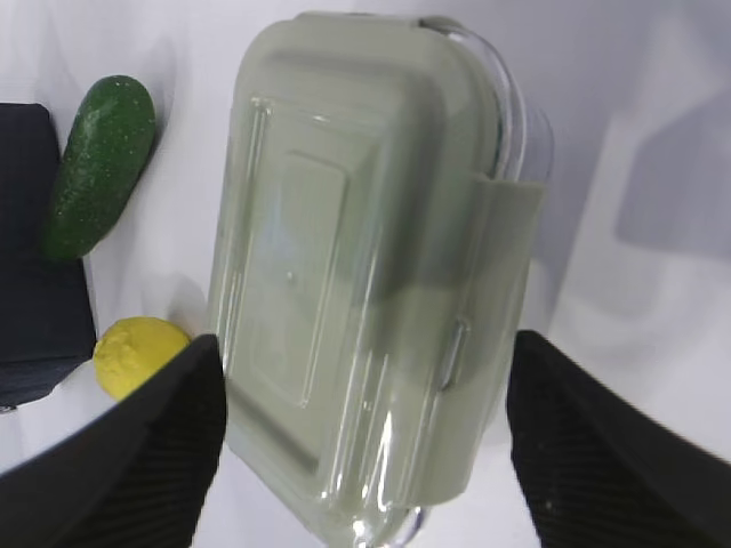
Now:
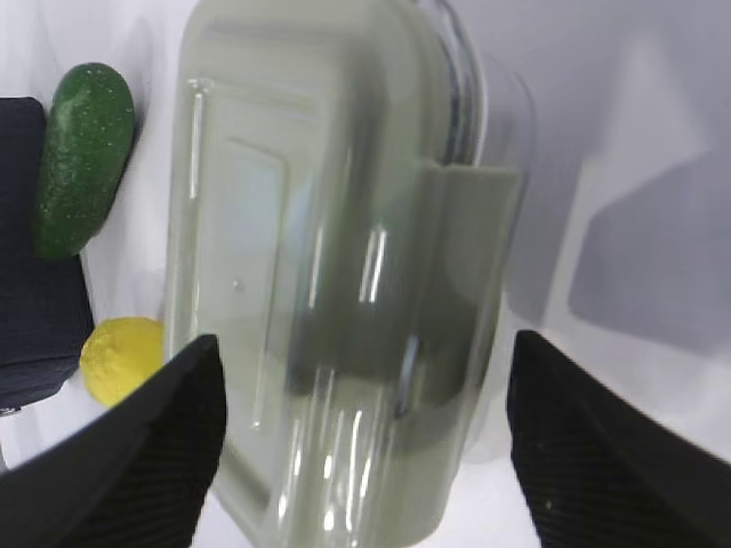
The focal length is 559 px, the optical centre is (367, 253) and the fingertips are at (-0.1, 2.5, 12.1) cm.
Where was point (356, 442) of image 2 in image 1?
[404, 413]
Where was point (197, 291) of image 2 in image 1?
[248, 283]
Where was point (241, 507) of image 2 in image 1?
[286, 474]
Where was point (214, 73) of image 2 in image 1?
[275, 95]
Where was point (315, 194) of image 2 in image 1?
[376, 201]
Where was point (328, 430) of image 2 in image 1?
[378, 403]
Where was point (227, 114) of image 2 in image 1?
[289, 131]
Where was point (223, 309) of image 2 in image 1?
[275, 297]
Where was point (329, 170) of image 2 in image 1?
[390, 181]
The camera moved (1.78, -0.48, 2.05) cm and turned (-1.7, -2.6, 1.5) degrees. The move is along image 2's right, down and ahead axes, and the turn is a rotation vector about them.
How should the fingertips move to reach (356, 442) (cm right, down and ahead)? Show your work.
Same point in image 1: (404, 413)
Lens distortion: small
Corrected for the turn = (404, 413) rotated by (1.7, 2.6, -1.5) degrees = (433, 394)
Shift in x = 433 - 356 = 77 px
Pixels from centre = 433 - 367 = 66 px
Depth = (focal length * move right - pixels from centre * move ahead) / shift = (559 * 1.78 - 66 * 2.05) / 77 = (995.02 - 135.3) / 77 = 859.72 / 77 = 11.2 cm
Right of the camera = (x - centre x) * depth / focal length = (356 - 367) * 11.2 / 559 = -0.2 cm
Down from the camera = (y - centre y) * depth / focal length = (442 - 253) * 11.2 / 559 = 3.8 cm
From the fingertips = (right, down, depth) - fingertips = (-0.2, 3.8, 11.2) - (-0.1, 2.5, 12.1) = (-0.1, 1.3, -0.9) cm
Would closing now pinch that exact spot? yes
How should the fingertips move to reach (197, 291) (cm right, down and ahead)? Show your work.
Same point in image 1: (248, 283)
Lens distortion: small
Corrected for the turn = (248, 283) rotated by (1.7, 2.6, -1.5) degrees = (275, 269)
Shift in x = 275 - 197 = 78 px
Pixels from centre = 275 - 367 = -92 px
Depth = (focal length * move right - pixels from centre * move ahead) / shift = (559 * 1.78 - (-92) * 2.05) / 78 = (995.02 - (-188.6)) / 78 = 1183.62 / 78 = 15.2 cm
Right of the camera = (x - centre x) * depth / focal length = (197 - 367) * 15.2 / 559 = -4.6 cm
Down from the camera = (y - centre y) * depth / focal length = (291 - 253) * 15.2 / 559 = 1.0 cm
From the fingertips = (right, down, depth) - fingertips = (-4.6, 1.0, 15.2) - (-0.1, 2.5, 12.1) = (-4.5, -1.5, 3.1) cm
Would closing now pinch that exact spot? no
